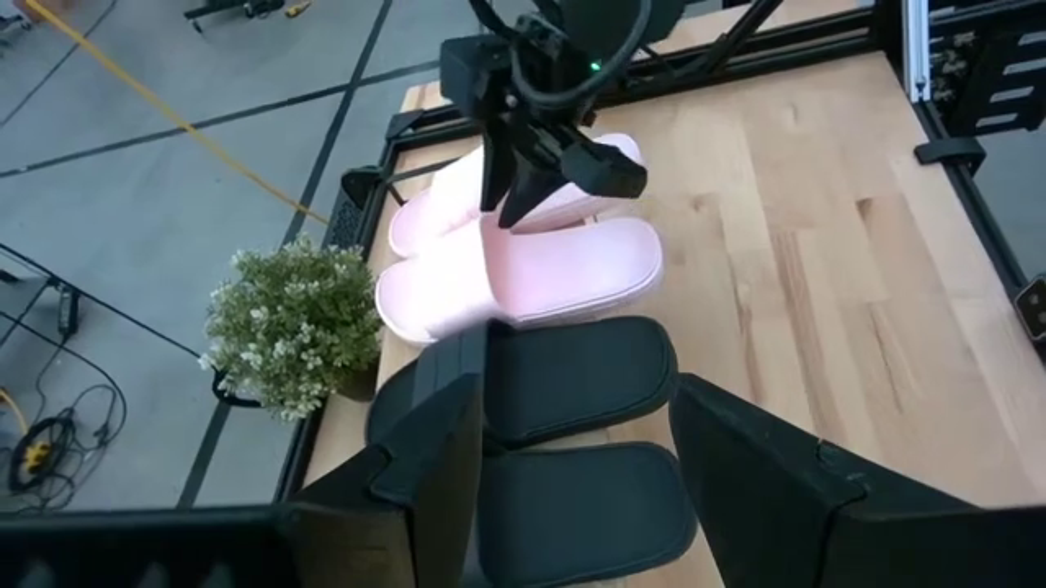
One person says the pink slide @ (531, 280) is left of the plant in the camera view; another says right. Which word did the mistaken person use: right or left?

Left.

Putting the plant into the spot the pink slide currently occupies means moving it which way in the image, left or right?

Right.

